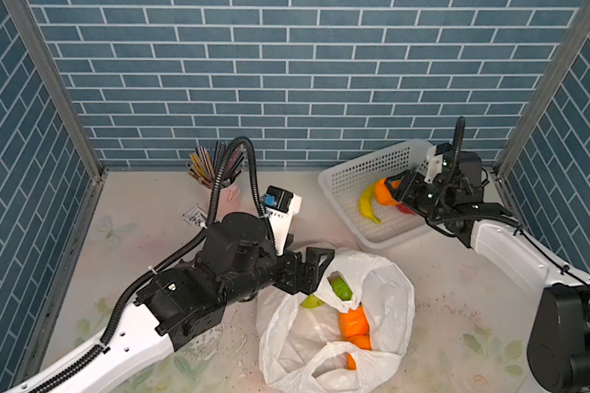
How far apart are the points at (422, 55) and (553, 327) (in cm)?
70.8
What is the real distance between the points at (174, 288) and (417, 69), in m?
0.81
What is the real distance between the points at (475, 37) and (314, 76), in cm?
37.3
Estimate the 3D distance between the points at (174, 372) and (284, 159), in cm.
65.3
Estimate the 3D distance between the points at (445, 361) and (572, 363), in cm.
42.6
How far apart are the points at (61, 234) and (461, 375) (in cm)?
99.5
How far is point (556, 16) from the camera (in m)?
0.93
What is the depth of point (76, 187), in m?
1.18
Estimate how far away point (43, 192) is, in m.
1.01
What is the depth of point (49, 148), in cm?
104.4
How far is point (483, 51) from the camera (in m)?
0.99
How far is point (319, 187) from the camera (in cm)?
106.6
